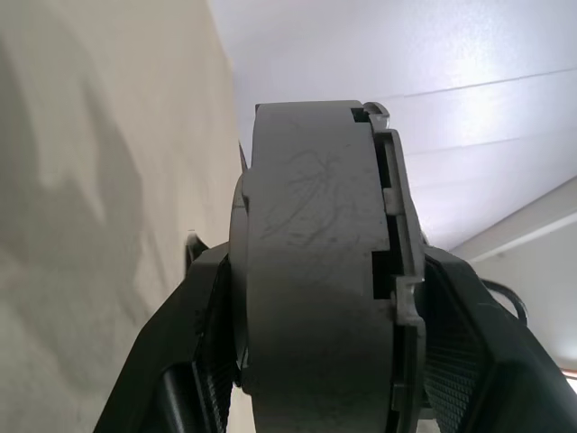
1. I want the one farther from the camera, the point seen at (311, 271) or the spot at pixel (98, 146).
The spot at pixel (98, 146) is the more distant one.
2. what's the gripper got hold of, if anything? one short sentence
It's holding a grey, boxy part with cutouts along one side.
3. Ranking the spot at pixel (321, 207) and the spot at pixel (144, 231) by distance from the camera, which comes out farther?
The spot at pixel (144, 231), I'd say.
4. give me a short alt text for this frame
Grey boxy part between black gripper fingers
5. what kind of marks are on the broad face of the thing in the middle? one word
scratches
